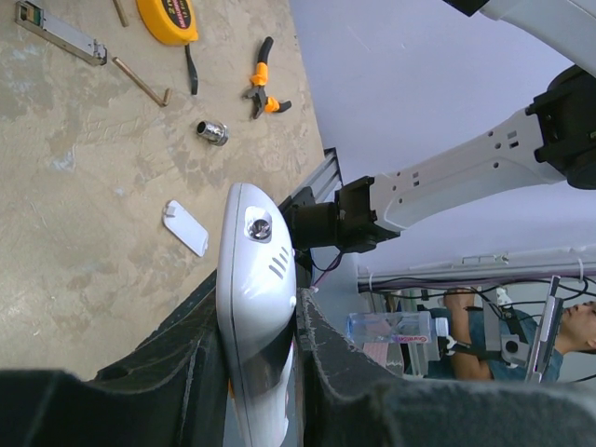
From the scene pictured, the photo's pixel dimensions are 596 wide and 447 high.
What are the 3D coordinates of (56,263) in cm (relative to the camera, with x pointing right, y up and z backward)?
(-15.0, -2.4, -24.1)

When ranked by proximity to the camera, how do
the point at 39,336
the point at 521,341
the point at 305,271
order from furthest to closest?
the point at 521,341
the point at 305,271
the point at 39,336

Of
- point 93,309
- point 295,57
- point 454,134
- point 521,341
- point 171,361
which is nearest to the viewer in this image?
point 171,361

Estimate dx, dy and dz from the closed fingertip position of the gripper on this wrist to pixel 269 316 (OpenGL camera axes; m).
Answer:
(0.006, 0.002, 0.048)

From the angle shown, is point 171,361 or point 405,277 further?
point 405,277

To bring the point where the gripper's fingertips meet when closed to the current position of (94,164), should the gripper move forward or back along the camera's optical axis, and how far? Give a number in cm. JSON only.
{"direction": "forward", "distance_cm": 12.9}

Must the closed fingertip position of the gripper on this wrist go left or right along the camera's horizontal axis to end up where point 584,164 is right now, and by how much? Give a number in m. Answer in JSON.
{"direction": "right", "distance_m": 0.240}

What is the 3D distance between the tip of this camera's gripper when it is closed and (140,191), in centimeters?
20.9

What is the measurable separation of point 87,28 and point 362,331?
0.676 metres

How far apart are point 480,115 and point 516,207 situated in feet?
0.670

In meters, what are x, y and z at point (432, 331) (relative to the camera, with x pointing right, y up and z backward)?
(0.238, -0.191, -0.713)

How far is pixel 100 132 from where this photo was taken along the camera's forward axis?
0.930 ft

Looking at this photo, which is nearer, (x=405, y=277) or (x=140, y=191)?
(x=140, y=191)

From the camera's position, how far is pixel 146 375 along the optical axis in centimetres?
7.0

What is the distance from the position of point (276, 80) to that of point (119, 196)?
0.375 m

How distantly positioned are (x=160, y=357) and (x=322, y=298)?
0.604m

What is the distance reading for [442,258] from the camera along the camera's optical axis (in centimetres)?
86.8

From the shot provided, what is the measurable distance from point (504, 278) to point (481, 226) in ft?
0.363

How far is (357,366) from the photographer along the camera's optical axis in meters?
0.086

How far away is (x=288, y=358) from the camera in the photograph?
12.0 cm

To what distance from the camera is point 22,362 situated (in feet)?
0.707

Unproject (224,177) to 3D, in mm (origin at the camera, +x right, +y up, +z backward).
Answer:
(-80, 50, -436)

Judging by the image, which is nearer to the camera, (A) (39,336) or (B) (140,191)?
(A) (39,336)

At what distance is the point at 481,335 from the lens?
89.6 cm

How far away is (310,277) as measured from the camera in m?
0.619

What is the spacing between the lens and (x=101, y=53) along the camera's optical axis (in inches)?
10.93

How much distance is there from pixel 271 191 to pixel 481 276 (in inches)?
19.81
